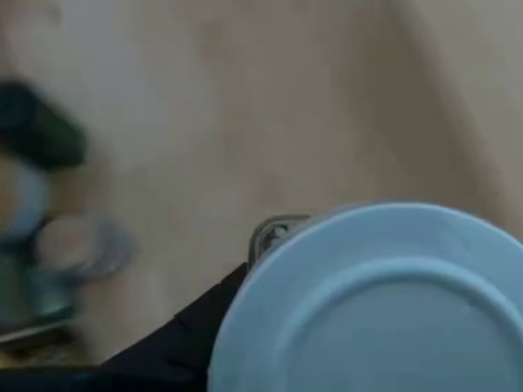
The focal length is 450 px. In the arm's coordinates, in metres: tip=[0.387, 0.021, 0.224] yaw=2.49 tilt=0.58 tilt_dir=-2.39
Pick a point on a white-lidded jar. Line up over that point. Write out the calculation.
White-lidded jar: pixel (400, 325)
Going straight down, the gripper lands at: (357, 280)
Offset right in the image ≈ -0.005 m (measured parallel to the ground, though from here the point appears right of the landing spot)
Offset up in the image ≈ -0.009 m
Image right, in the arm's axes = (cos(yaw), sin(yaw)) = (cos(2.49), sin(2.49)) = (-0.795, 0.606)
Image up, in the arm's axes = (-sin(yaw), cos(yaw)) = (-0.606, -0.795)
Move = offset right · image right + offset up · image up = -0.005 · (-0.795, 0.606) + (-0.009) · (-0.606, -0.795) = (0.009, 0.004) m
Target = tip + move = (0.387, 0.021) + (0.009, 0.004) = (0.396, 0.025) m
Length of the move = √(0.009² + 0.004²) = 0.010 m
Already lined up (within 0.02 m)? 0.010 < 0.02, so yes
